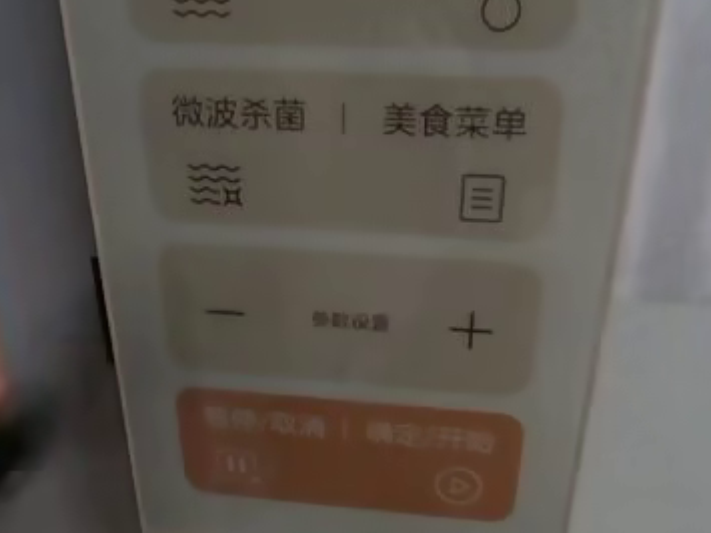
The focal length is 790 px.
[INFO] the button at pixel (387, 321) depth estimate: 4.8 inches
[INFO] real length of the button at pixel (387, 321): 2.3 inches
